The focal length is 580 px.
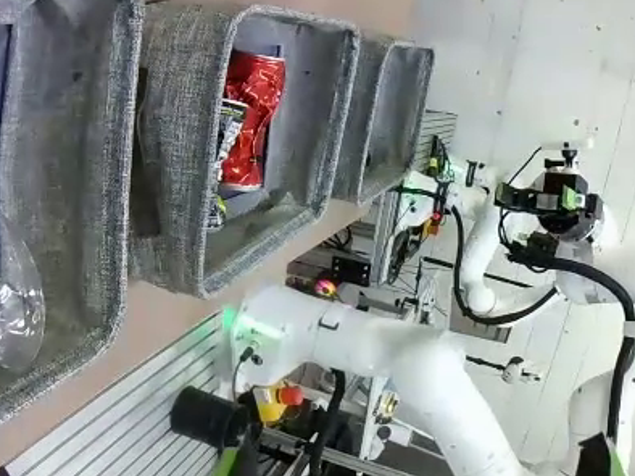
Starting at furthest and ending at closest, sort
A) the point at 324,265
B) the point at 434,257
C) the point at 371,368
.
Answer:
1. the point at 434,257
2. the point at 324,265
3. the point at 371,368

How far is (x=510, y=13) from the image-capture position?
10.489ft

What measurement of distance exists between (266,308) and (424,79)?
1.531 feet

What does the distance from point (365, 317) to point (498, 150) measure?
2721 millimetres

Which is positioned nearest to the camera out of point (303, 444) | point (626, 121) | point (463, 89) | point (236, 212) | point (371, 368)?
point (236, 212)

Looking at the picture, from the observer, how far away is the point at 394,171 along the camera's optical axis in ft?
3.128

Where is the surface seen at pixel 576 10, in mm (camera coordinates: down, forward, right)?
(-1378, 3033, 1468)

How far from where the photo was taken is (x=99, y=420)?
693 mm

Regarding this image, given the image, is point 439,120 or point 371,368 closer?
point 371,368

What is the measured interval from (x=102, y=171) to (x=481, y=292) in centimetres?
170.6

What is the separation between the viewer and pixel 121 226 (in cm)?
33.3

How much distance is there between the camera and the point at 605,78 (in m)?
3.062

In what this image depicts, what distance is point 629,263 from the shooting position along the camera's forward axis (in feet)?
2.647

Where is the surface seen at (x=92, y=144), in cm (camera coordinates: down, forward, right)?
(-5.7, 32.7, -13.3)

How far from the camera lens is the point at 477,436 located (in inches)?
33.40

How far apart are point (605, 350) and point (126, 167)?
12.153 feet

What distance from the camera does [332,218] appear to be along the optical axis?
0.936 metres

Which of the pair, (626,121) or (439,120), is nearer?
(439,120)

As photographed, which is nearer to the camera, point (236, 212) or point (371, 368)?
point (236, 212)

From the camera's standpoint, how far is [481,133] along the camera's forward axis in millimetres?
3431

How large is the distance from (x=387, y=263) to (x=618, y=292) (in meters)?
1.235

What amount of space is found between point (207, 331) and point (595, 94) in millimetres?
2993

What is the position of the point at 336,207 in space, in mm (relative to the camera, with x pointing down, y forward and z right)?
(-50, 943, 29)
